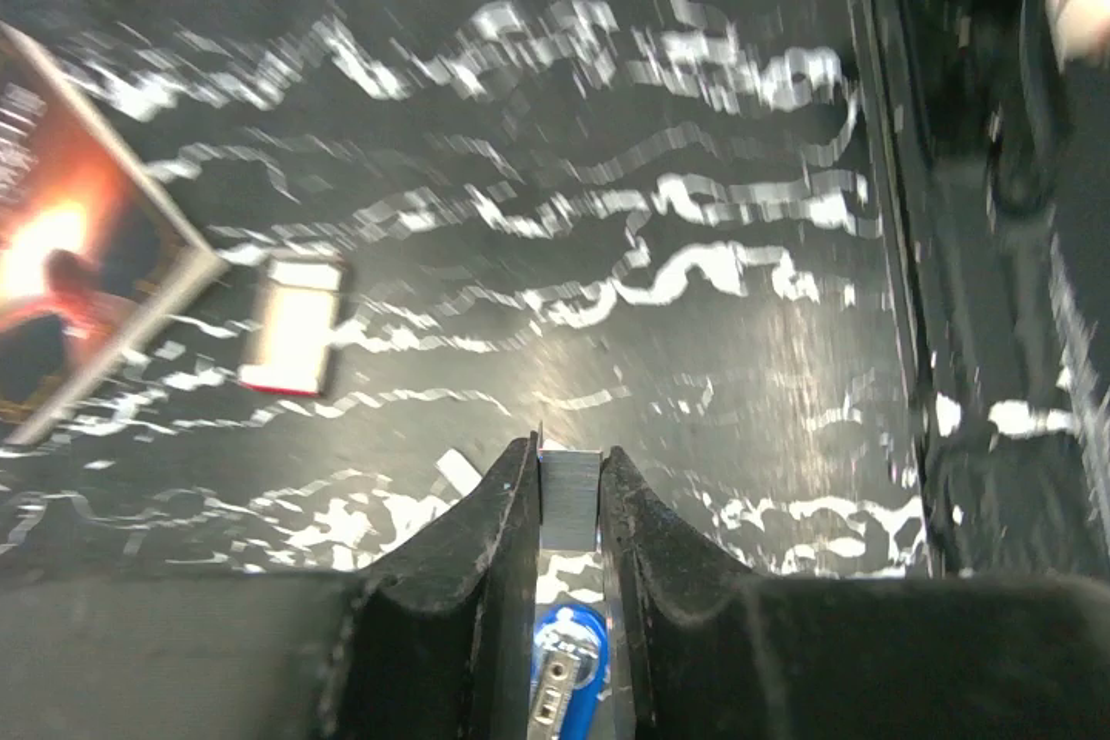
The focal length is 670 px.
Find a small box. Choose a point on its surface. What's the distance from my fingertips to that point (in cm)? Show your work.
Where the fingertips would meet: pixel (569, 456), depth ≈ 14.9 cm
Small box: pixel (299, 293), depth ≈ 35.6 cm
Ahead = object depth - fingertip depth = 35.6 - 14.9 = 20.7 cm
Right of the fingertips ≈ -14.7 cm
Down from the fingertips ≈ -6.2 cm
Total distance = √(ahead² + right² + down²) = √(20.7² + (-14.7)² + (-6.2)²) = 26.1 cm
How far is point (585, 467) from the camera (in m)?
0.124
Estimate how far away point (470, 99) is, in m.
0.373
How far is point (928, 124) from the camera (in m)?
0.337
